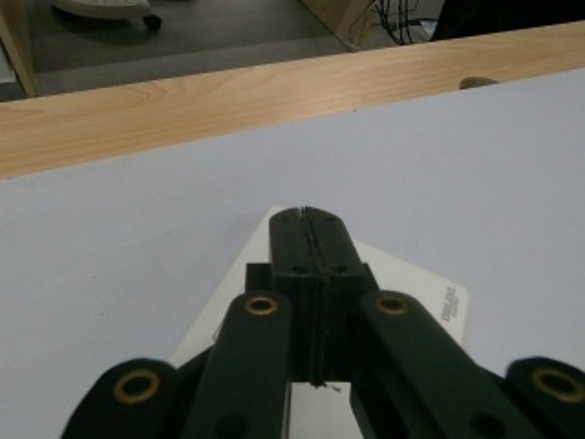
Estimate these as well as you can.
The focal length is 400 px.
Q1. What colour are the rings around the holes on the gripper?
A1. Brassy gold

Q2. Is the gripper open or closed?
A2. The gripper is closed, with its two fingertips pressed together.

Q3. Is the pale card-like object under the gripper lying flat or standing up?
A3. It is lying flat on the table.

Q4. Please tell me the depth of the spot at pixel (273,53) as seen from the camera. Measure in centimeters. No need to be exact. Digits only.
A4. 154

